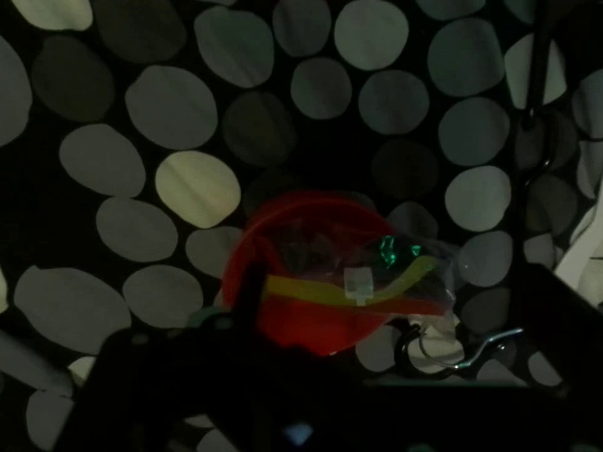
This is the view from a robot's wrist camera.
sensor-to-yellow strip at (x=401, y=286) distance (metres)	0.28
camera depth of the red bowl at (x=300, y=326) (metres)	0.33
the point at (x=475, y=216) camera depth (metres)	0.31
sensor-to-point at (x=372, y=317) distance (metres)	0.32
